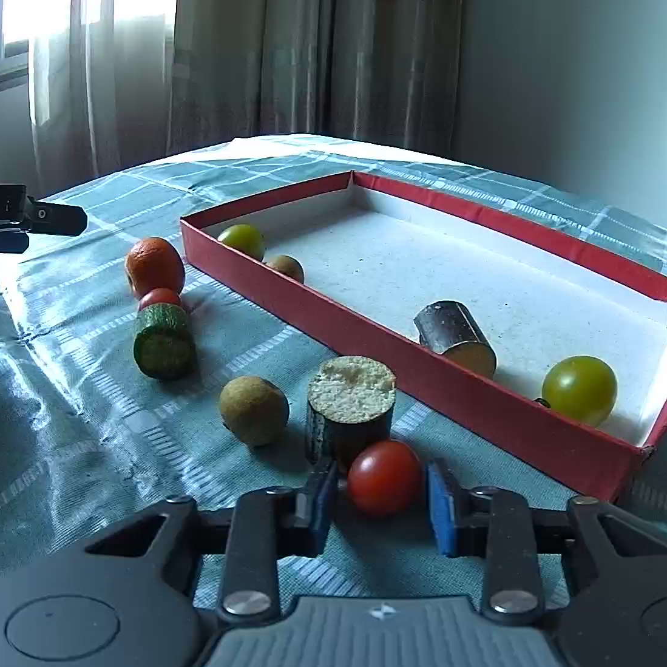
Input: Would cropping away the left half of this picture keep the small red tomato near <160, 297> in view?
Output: no
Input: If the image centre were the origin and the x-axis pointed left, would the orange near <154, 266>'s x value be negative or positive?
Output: positive
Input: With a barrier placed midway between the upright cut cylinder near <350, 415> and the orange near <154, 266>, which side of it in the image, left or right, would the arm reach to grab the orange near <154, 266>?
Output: left
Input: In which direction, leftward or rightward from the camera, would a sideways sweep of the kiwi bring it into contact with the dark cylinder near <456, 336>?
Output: rightward
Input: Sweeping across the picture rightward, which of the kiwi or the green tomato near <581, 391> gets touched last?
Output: the green tomato
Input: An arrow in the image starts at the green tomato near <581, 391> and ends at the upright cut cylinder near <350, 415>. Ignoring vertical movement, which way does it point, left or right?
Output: left
